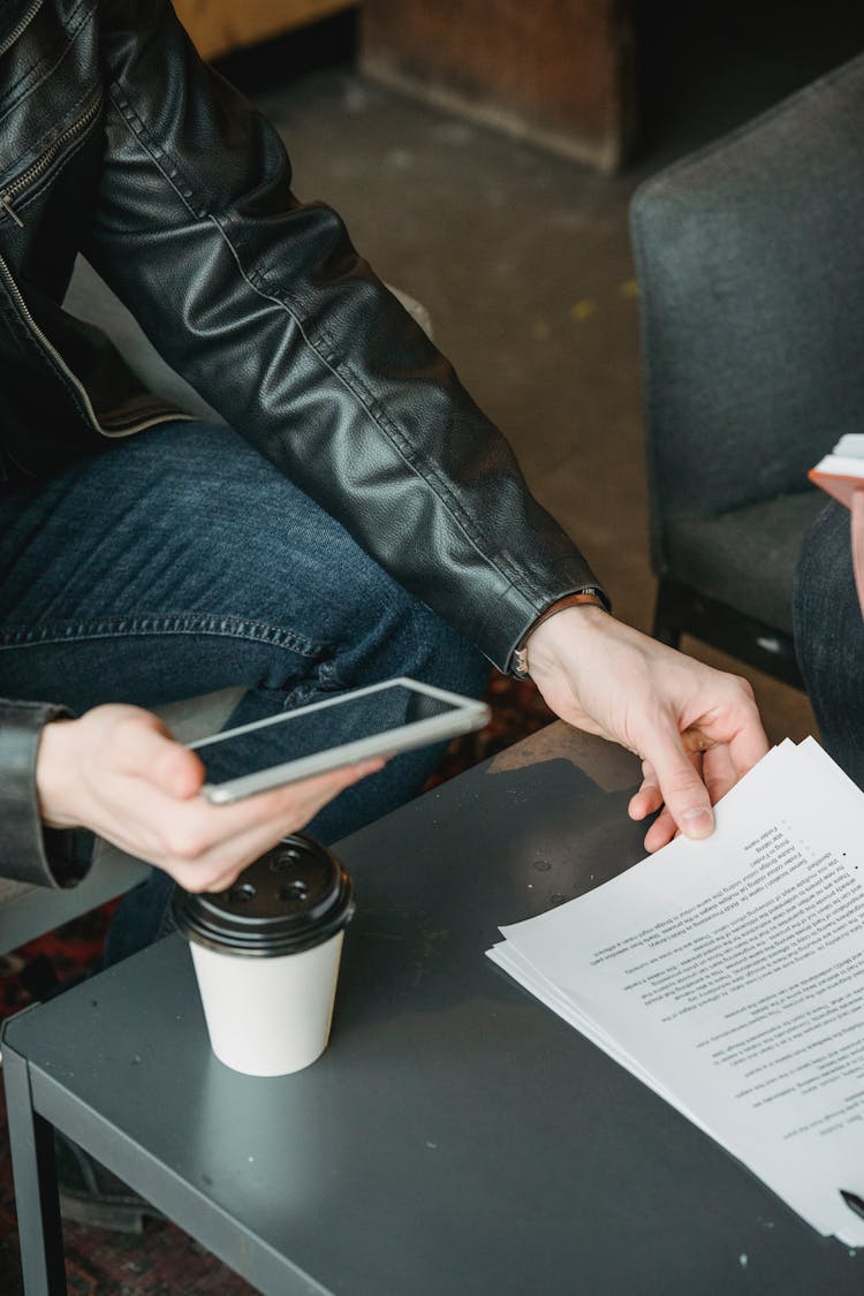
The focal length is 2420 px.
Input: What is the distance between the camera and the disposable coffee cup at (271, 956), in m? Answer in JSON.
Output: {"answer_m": 1.17}
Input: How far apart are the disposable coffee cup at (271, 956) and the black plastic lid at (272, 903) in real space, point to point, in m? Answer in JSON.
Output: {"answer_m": 0.03}
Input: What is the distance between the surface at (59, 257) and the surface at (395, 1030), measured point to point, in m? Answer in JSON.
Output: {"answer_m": 0.59}
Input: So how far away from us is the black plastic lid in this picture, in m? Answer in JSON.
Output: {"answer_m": 1.19}
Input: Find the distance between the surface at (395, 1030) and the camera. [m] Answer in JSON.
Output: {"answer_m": 1.28}
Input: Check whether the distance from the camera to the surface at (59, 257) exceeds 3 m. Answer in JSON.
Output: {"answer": false}
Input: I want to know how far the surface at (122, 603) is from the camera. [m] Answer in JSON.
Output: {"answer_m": 1.62}
